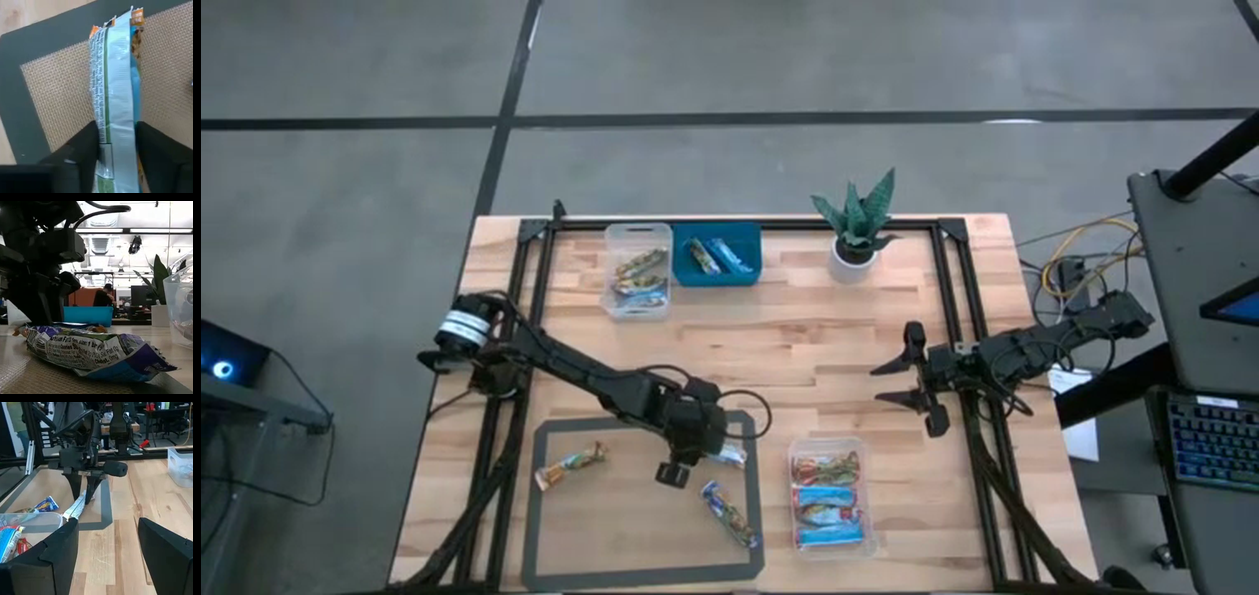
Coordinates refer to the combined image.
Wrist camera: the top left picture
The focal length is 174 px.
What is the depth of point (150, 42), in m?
0.124
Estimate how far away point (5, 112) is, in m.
0.119
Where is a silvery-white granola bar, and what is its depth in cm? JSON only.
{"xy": [115, 101], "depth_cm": 9.7}
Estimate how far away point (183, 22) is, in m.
0.126
